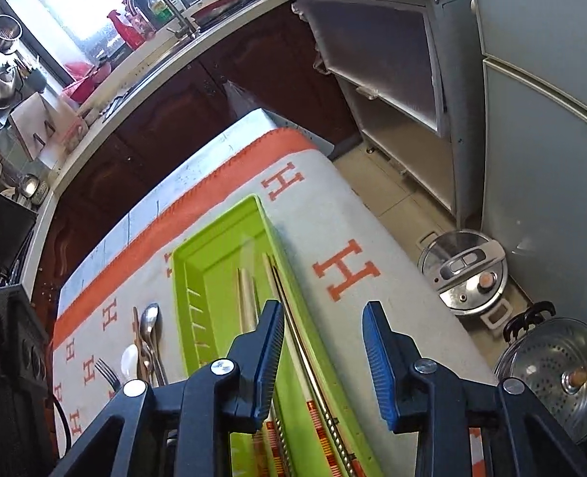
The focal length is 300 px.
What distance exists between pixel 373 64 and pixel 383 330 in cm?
73.3

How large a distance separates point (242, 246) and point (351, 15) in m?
0.607

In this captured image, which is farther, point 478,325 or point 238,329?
point 478,325

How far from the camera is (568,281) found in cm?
40.2

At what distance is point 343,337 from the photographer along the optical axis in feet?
0.740

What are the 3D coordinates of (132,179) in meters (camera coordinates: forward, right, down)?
(0.969, -0.597, -0.215)

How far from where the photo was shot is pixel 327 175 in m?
0.334

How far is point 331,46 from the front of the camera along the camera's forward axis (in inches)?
30.66

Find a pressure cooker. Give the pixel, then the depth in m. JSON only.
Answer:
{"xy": [464, 274], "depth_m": 0.671}

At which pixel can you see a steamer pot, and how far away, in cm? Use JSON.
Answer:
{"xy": [557, 371], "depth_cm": 37.1}

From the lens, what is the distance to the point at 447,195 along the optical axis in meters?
0.778

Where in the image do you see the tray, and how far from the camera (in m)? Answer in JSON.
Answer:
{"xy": [178, 293], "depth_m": 0.279}

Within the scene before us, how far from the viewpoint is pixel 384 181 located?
1101 millimetres

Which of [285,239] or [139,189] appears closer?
[285,239]

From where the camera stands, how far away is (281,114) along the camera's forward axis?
1033 millimetres

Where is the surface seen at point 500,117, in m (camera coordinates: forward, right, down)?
(0.379, 0.342, -0.206)

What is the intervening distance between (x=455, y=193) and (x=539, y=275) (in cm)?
31.2

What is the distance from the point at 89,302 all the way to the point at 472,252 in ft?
2.918

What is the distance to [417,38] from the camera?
0.418 m

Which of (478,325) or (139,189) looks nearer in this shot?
(478,325)
